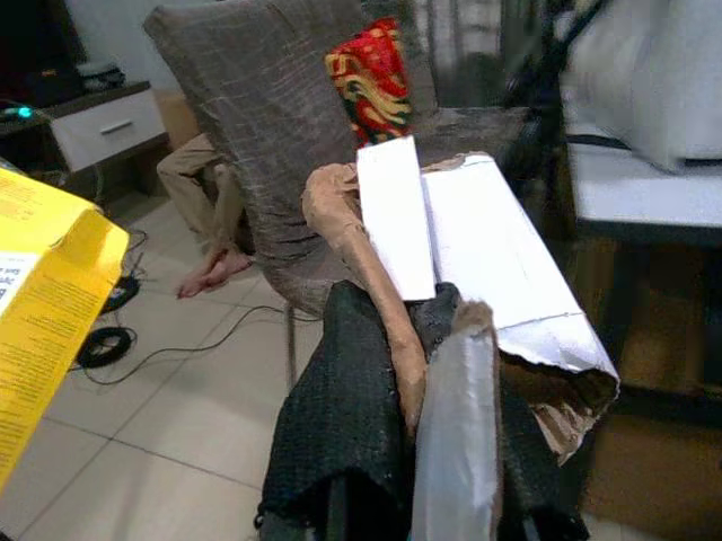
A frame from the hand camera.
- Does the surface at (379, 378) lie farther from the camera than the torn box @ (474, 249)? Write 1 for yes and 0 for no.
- 0
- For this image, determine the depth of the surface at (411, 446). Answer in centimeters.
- 6 cm
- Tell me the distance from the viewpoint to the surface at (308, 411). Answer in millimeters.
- 61 mm
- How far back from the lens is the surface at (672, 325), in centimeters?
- 46 cm
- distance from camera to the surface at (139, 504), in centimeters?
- 98 cm
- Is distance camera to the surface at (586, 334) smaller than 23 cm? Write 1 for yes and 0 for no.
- 1
